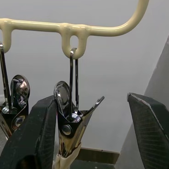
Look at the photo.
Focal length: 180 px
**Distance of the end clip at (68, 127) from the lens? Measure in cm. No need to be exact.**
10 centimeters

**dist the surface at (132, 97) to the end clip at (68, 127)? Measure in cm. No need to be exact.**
4 centimeters

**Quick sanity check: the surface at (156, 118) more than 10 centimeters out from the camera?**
No

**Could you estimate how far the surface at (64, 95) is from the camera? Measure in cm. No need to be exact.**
10 centimeters

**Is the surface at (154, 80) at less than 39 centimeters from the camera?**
No

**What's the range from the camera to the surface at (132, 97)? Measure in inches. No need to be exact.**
4 inches

